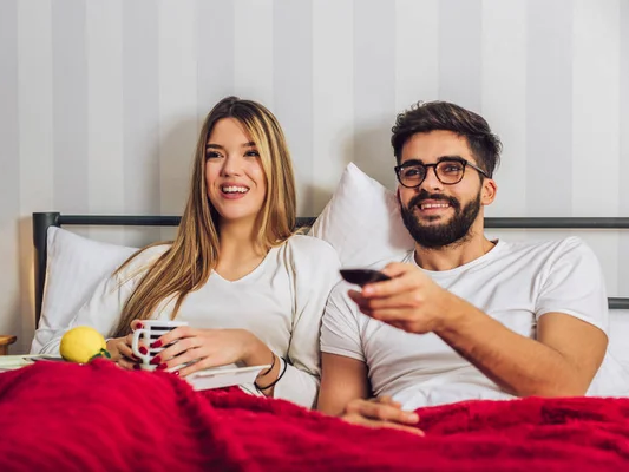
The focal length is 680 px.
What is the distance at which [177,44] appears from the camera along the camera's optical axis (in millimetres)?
2045

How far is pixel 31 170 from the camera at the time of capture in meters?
2.17

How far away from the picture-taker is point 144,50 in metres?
2.07

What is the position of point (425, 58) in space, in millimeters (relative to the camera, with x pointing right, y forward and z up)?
(308, 1881, 493)

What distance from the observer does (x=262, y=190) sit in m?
1.74

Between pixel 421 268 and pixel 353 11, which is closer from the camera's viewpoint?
pixel 421 268

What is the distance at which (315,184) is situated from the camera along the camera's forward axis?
1.95 m

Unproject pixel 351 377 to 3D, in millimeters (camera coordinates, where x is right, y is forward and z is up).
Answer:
(82, 1525, -318)

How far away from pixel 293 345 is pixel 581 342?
0.65 meters

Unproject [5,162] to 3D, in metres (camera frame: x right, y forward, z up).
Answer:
(-1.01, 2.18, 0.24)

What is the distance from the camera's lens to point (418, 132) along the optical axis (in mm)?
1576

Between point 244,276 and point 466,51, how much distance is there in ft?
2.83

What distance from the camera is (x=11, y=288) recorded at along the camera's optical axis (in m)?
2.20

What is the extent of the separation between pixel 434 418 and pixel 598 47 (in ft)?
3.80

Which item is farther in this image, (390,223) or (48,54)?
(48,54)

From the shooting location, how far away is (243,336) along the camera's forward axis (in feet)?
4.85

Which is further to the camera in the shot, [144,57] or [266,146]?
[144,57]

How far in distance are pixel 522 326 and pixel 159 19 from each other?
4.58 ft

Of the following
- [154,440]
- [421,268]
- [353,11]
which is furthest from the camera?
[353,11]

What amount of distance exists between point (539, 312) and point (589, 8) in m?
0.89

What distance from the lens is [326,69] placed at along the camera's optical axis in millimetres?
1942

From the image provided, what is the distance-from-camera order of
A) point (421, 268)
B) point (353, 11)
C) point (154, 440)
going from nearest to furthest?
point (154, 440)
point (421, 268)
point (353, 11)

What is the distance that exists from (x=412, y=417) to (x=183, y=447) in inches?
14.9
